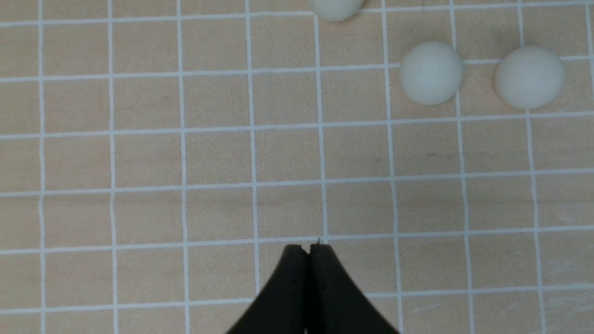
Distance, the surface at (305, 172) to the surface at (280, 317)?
The distance separating the surface at (305, 172) and the surface at (280, 317) is roughly 210 millimetres.
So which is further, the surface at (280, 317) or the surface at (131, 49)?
Of the two, the surface at (280, 317) and the surface at (131, 49), the farther is the surface at (131, 49).
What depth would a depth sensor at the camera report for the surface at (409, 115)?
Relative to the camera, the surface at (409, 115) sits at a depth of 290 millimetres.
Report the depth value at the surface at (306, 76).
By my estimate, the surface at (306, 76) is 291 millimetres from the camera.
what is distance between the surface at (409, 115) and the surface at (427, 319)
Measured in 3D, the distance from the surface at (409, 115) to the surface at (427, 319) is 139 millimetres.
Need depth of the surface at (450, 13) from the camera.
Along the camera's viewing axis, the surface at (450, 13) is 294 millimetres out.
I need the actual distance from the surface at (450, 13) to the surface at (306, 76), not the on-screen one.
The actual distance between the surface at (450, 13) and the surface at (306, 76) is close to 110 millimetres.
